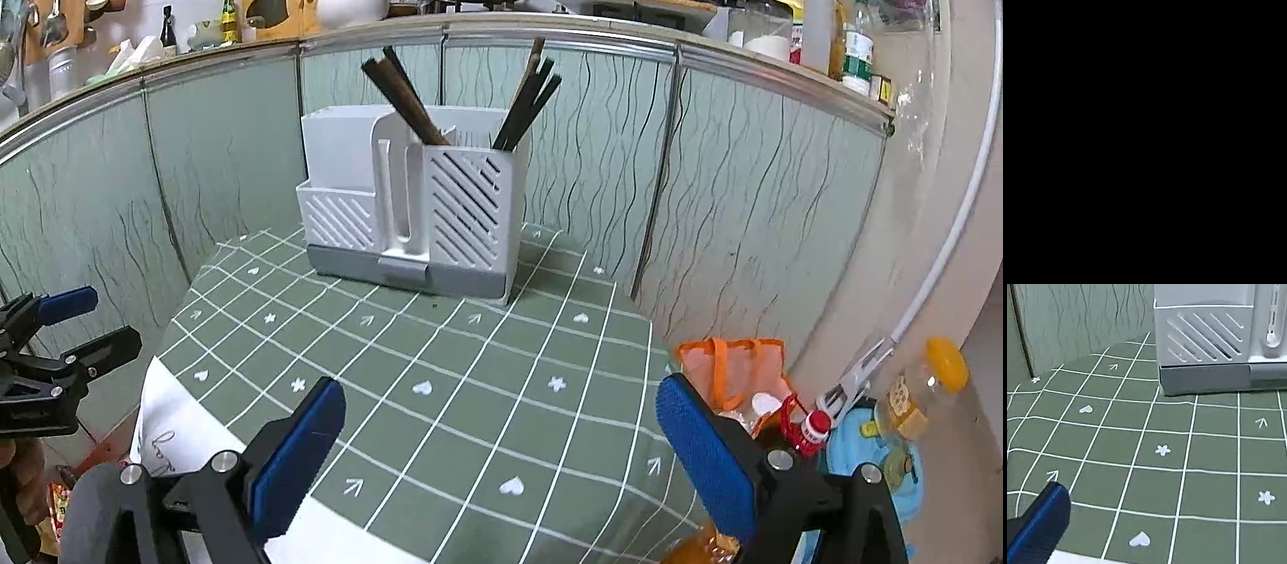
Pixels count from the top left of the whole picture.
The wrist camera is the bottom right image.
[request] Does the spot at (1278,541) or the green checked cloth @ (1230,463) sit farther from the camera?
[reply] The green checked cloth @ (1230,463) lies farther out.
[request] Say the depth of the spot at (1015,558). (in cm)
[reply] The spot at (1015,558) sits about 7.9 centimetres away.
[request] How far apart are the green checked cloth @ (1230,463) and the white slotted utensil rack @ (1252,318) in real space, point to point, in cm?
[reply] That's roughly 15.4 centimetres.
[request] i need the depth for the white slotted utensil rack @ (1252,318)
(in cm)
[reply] Its depth is about 32.1 centimetres.
